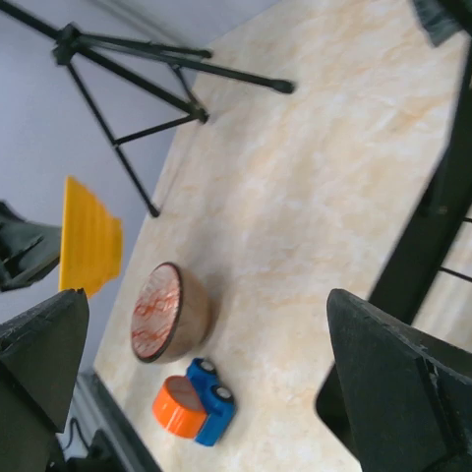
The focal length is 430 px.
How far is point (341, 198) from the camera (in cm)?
42.6
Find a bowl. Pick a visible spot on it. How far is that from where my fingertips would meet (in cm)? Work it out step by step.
Where the fingertips would meet: pixel (204, 297), depth ≈ 14.9 cm
Bowl: pixel (176, 333), depth ≈ 48.6 cm
Forward = object depth - fingertip depth = 48.6 - 14.9 = 33.7 cm
Right of the fingertips ≈ -4.1 cm
Down from the fingertips ≈ 8.8 cm
Distance = sqrt(forward^2 + right^2 + down^2) = sqrt(33.7^2 + (-4.1)^2 + 8.8^2) = 35.1 cm
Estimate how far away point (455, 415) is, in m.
0.070
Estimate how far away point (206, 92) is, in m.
0.809
